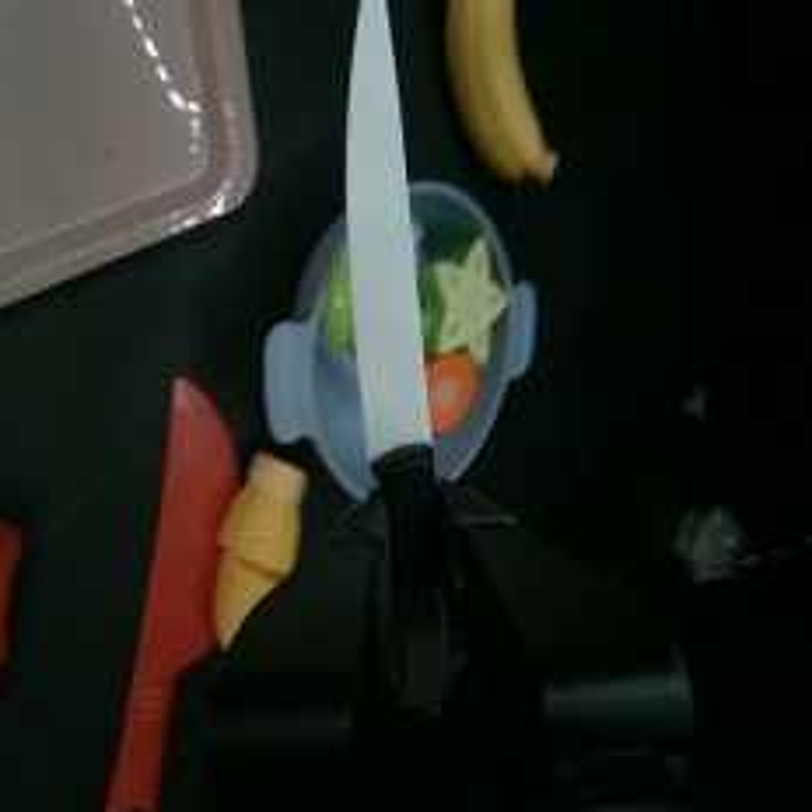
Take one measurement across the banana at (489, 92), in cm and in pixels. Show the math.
True span ≈ 3.4 cm
Endpoints: (457, 102), (521, 84)
Span in the image = √((521 - 457)² + (102 - 84)²) = 66 px
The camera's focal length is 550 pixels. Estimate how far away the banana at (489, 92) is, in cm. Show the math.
Depth = focal length × true span / span in the image = 550 × 3.4 / 66 = 28.3 cm
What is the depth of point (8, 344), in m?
0.220
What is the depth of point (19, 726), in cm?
25.2
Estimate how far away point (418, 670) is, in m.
0.130
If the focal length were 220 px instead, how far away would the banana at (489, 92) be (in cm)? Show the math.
Depth = focal length × true span / span in the image = 220 × 3.4 / 66 = 11.3 cm
